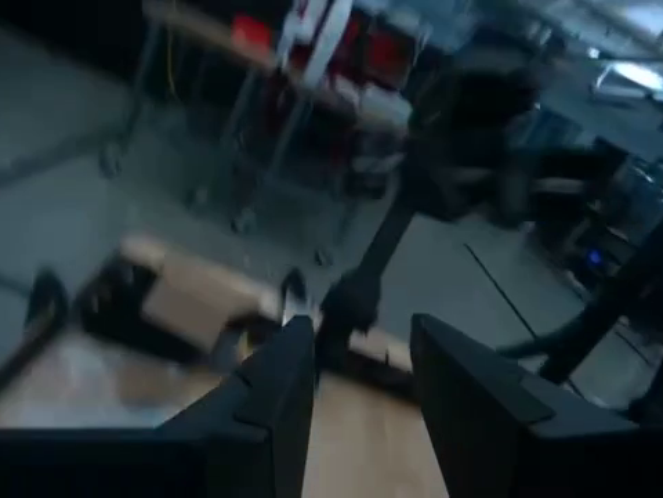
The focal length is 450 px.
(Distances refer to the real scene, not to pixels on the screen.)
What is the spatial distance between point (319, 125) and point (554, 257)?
4.40 m

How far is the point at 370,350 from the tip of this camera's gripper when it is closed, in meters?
0.73

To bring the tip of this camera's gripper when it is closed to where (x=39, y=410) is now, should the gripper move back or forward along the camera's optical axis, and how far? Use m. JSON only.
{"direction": "forward", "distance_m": 0.339}

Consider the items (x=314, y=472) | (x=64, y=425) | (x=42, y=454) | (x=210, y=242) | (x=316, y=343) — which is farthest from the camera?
(x=210, y=242)

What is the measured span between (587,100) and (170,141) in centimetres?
434.3

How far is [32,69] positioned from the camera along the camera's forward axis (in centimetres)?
366.8

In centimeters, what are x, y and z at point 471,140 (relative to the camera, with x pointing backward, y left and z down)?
(-35.1, -10.9, -8.5)

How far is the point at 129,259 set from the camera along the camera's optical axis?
0.72 meters

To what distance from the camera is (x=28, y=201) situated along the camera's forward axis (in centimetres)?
206.2

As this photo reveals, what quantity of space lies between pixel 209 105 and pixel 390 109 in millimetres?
1758

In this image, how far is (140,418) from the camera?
48.5 cm

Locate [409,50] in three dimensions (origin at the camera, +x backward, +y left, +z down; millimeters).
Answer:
(-4351, -756, -1924)

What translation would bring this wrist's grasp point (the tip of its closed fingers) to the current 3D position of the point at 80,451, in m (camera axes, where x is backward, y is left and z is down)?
(0.075, 0.028, -0.004)

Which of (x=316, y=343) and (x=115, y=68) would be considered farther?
(x=115, y=68)

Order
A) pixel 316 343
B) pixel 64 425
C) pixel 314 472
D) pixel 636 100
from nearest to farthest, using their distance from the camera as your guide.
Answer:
pixel 64 425, pixel 314 472, pixel 316 343, pixel 636 100

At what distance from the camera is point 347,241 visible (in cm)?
357.2

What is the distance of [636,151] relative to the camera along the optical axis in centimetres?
487.4

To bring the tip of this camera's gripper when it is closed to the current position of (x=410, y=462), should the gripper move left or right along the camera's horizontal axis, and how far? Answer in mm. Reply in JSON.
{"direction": "right", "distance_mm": 107}

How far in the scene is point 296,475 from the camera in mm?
81

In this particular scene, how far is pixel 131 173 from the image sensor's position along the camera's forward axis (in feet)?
9.29

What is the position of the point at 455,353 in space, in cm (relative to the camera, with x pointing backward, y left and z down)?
(-8.3, -2.3, 1.9)

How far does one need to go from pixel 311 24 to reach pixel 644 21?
11.831 feet

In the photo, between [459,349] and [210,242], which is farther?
[210,242]

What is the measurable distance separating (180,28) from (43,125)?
3.841 ft

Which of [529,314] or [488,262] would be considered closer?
[529,314]

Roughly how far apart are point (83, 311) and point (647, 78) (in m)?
5.70

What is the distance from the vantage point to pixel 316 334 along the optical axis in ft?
2.43
